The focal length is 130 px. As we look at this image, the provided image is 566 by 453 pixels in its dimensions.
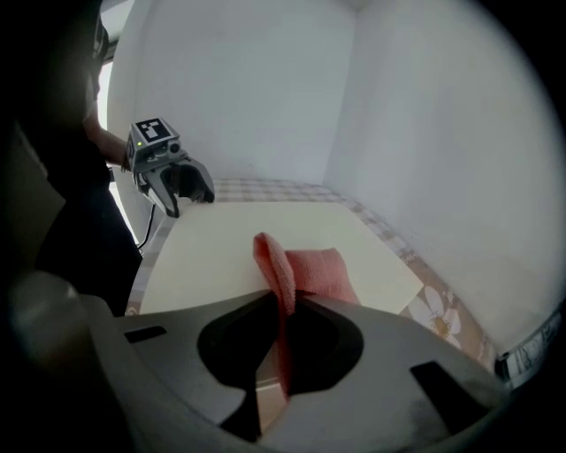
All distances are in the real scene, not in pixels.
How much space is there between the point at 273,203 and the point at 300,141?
523mm

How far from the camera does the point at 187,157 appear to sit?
0.758ft

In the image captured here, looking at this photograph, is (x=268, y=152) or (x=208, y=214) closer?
(x=208, y=214)

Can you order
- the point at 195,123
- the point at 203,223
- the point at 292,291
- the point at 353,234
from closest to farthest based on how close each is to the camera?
the point at 292,291 → the point at 203,223 → the point at 353,234 → the point at 195,123

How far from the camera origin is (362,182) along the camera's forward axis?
0.531 metres

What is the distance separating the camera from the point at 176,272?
4.48 inches

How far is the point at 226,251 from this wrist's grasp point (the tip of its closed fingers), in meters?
0.076

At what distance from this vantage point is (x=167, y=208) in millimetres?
163

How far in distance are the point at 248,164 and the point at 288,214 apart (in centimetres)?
48.2

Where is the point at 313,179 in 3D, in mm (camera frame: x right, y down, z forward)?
(173, -258, 763)

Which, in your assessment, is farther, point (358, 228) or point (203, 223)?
point (358, 228)

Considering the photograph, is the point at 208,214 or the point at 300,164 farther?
the point at 300,164

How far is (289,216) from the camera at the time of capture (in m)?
0.232

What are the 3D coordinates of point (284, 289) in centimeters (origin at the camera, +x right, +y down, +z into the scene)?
(0.0, 5.2, 9.6)

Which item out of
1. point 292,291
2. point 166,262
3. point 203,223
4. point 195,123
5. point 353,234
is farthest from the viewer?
point 195,123

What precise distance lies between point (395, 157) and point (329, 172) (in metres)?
0.385

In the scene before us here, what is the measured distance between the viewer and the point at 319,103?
0.524m

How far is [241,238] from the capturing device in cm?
17.1

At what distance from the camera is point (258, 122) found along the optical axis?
0.511 metres

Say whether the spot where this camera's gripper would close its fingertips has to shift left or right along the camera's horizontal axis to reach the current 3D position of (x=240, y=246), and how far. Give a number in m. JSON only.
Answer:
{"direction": "left", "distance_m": 0.046}

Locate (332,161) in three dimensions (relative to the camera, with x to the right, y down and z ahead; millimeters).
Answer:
(271, -341, 684)

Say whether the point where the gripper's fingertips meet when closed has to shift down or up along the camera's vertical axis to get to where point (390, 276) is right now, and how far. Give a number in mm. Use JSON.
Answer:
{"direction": "down", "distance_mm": 25}

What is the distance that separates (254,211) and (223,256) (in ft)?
0.355

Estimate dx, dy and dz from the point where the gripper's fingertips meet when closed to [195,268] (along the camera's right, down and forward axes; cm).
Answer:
(-9.4, -0.1, 2.4)

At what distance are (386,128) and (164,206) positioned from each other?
69.3 cm

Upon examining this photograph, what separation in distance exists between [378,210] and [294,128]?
53.6cm

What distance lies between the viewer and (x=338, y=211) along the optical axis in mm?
286
